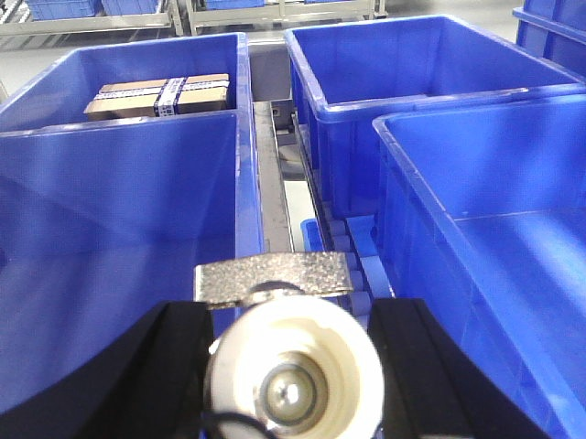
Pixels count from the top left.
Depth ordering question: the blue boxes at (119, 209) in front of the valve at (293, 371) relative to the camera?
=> no
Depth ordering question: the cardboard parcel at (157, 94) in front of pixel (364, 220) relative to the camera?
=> no
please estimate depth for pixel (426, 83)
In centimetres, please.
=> 102.3 centimetres
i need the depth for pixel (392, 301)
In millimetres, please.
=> 108 millimetres
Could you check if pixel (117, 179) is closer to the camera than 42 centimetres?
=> no
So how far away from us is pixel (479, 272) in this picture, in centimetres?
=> 29.7 centimetres
